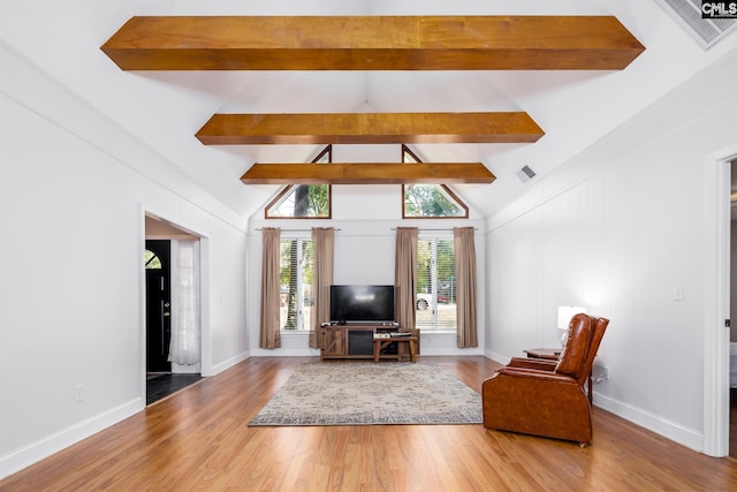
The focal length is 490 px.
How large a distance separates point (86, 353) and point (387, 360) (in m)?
5.12

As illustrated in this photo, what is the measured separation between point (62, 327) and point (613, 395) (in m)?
4.60

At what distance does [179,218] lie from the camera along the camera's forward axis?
223 inches

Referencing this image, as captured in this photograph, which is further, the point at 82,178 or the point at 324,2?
the point at 324,2

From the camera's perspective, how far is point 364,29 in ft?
10.9

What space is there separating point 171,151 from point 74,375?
237 centimetres

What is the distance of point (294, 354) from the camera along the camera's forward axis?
8.89 meters

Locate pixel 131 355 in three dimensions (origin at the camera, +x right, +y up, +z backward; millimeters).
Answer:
(-2184, -1010, -4508)

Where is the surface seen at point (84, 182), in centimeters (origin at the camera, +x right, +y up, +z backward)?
(-221, 49, -380)

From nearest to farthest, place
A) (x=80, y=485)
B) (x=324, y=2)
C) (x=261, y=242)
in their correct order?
(x=80, y=485) < (x=324, y=2) < (x=261, y=242)

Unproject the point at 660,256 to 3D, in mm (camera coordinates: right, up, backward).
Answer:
(2297, -82, -3844)

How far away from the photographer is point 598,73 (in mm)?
3898

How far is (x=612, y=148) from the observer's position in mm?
4383

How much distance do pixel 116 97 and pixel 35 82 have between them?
751mm

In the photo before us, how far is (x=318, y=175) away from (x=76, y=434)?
442 centimetres

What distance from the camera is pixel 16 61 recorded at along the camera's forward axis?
9.53 feet

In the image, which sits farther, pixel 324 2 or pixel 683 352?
pixel 324 2

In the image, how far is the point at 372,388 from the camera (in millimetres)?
5625

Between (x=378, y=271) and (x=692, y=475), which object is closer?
(x=692, y=475)

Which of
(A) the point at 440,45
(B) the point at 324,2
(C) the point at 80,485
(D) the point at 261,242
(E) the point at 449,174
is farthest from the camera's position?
(D) the point at 261,242

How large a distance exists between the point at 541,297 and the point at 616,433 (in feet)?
8.49

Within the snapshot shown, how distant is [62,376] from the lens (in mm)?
3445

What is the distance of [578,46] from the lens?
11.0 ft
